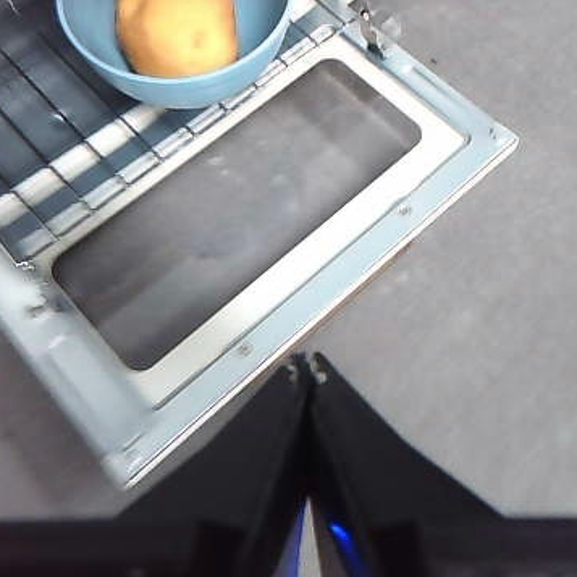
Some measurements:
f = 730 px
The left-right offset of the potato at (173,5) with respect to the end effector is 7 centimeters to the left.
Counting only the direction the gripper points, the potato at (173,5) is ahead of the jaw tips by 31 centimeters.
